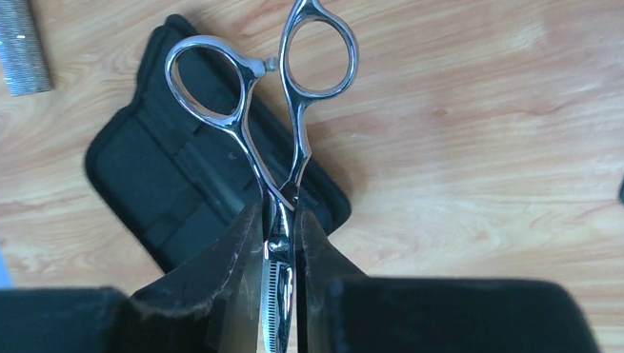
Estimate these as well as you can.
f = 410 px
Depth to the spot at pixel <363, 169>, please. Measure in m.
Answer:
0.312m.
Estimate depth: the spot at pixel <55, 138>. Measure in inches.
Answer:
18.6in.
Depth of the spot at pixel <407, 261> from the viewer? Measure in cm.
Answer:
31.9cm.
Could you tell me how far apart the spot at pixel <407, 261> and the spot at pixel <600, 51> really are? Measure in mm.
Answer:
183mm.
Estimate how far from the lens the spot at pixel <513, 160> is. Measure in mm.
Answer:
265mm.
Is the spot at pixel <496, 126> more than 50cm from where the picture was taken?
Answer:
No.
